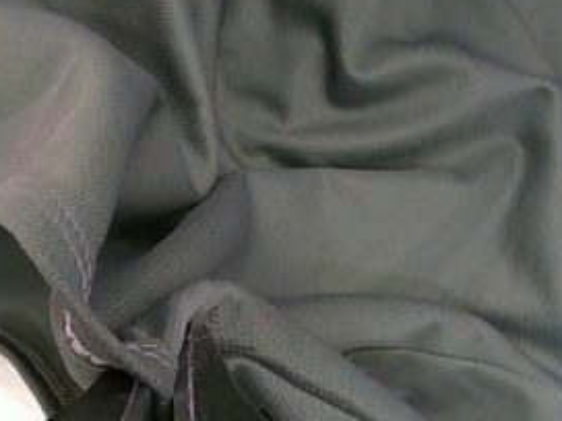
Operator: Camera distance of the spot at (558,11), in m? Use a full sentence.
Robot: The spot at (558,11) sits 0.294 meters from the camera.
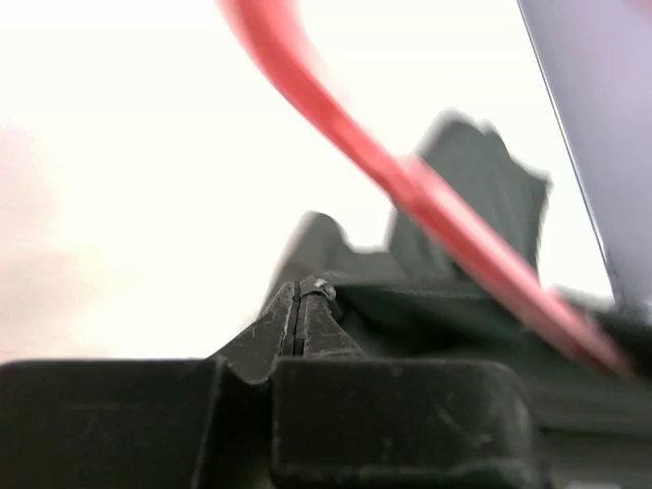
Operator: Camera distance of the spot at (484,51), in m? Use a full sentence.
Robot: The spot at (484,51) sits 0.479 meters from the camera.
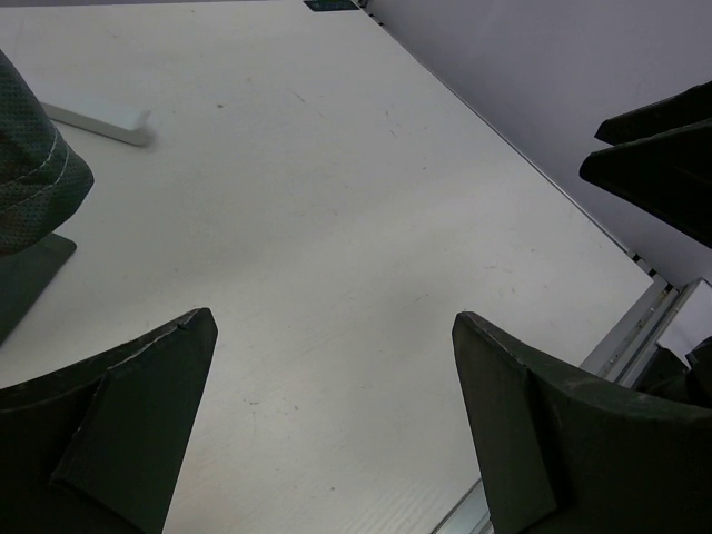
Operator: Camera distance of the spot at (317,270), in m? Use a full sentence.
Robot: The spot at (317,270) sits 0.431 meters from the camera.
